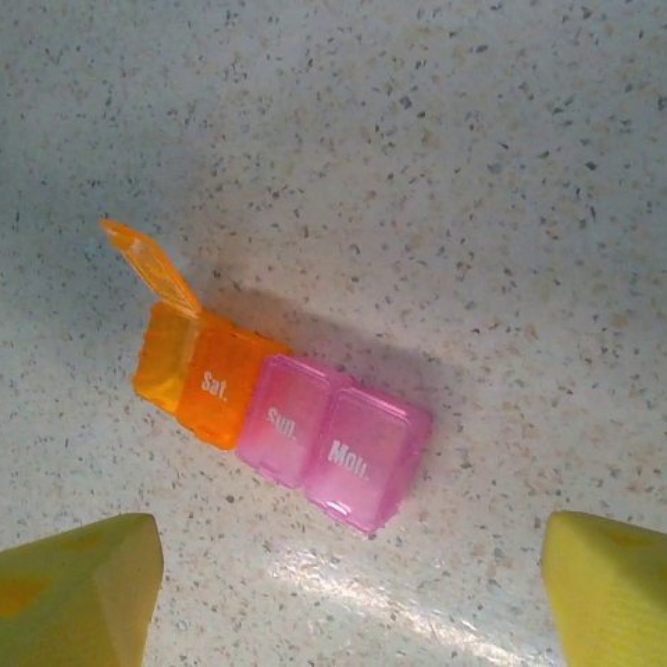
<question>For alignment with the end orange lid at pixel (153, 271), how should the TCP move sideways and vertically in the tool frame?
1) 7 cm left, 1 cm up 2) 7 cm right, 1 cm up</question>
<answer>1)</answer>
<question>Figure out the distance from the fingertips to the containers at pixel (278, 403).
1) 9 cm 2) 18 cm</question>
<answer>1)</answer>
<question>Would the end orange lid at pixel (153, 271) remain out ahead of the end effector after it moves 5 cm forward?
1) Yes 2) No</question>
<answer>1)</answer>
